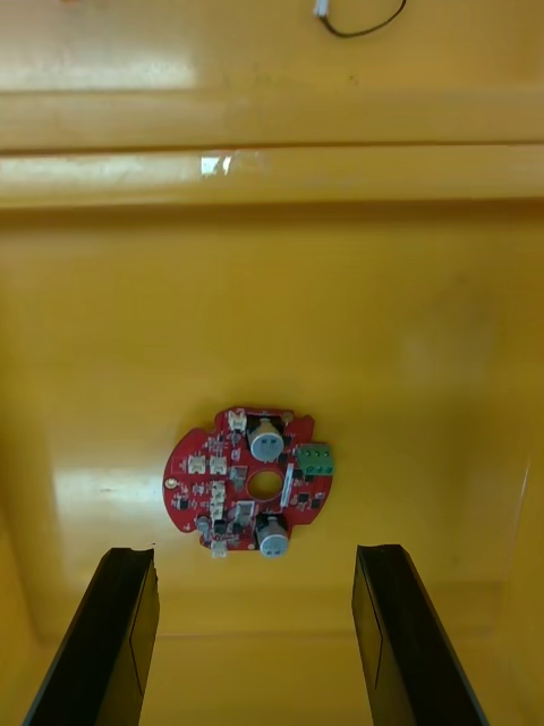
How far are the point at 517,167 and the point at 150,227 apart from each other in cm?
14.4

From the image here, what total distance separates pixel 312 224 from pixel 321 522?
0.548 feet

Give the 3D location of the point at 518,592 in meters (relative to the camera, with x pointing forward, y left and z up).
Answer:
(0.268, -0.157, -0.147)

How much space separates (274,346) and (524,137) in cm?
13.0

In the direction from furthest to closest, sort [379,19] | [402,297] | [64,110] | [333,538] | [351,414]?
1. [333,538]
2. [351,414]
3. [402,297]
4. [379,19]
5. [64,110]

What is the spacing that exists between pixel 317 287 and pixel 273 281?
2.1cm

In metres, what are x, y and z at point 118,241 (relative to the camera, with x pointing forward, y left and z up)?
(0.202, 0.065, 0.051)

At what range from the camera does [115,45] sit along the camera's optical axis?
176 mm

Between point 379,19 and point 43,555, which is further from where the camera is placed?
point 43,555

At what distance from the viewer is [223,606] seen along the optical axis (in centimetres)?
28.1

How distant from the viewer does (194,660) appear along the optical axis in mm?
280

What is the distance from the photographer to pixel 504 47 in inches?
6.97

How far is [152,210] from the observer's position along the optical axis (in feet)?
0.648

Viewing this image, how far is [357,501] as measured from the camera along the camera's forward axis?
25.3 cm

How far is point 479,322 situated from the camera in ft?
0.713

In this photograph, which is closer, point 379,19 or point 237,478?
point 379,19

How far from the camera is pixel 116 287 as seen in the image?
210mm

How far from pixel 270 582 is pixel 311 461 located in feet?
0.329

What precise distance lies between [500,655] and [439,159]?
0.991 feet

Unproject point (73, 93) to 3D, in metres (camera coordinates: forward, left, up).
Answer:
(0.182, 0.078, 0.107)

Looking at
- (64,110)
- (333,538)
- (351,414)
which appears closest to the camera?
(64,110)

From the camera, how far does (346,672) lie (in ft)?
0.900

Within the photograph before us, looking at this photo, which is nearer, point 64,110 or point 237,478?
point 64,110
